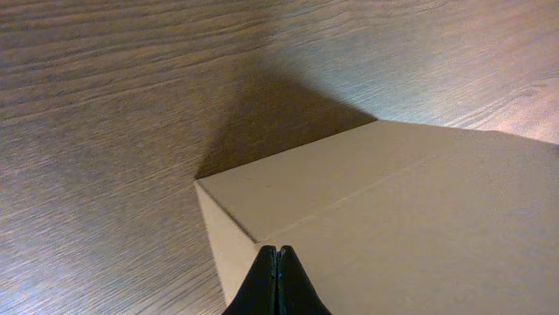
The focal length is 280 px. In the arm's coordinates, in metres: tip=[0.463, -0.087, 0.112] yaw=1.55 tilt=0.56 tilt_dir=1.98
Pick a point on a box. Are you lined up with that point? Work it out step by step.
Box: at (410, 206)
Going straight down, the gripper lands at: (193, 170)
Gap right in the image ≈ 0.077 m
Gap up in the image ≈ 0.001 m
Image right, in the arm's axes = (cos(yaw), sin(yaw)) = (cos(1.55), sin(1.55)) = (0.021, 1.000)
Image up, in the arm's axes = (-sin(yaw), cos(yaw)) = (-1.000, 0.021)
Move = gap right × image right + gap up × image up = 0.077 × (0.021, 1.000) + 0.001 × (-1.000, 0.021) = (0.001, 0.077) m
Goal = tip + move = (0.463, -0.087) + (0.001, 0.077) = (0.464, -0.010) m
Distance to move = √(0.001² + 0.077²) = 0.077 m
Lined up (within 0.02 m)? 0.077 ≥ 0.02, so no
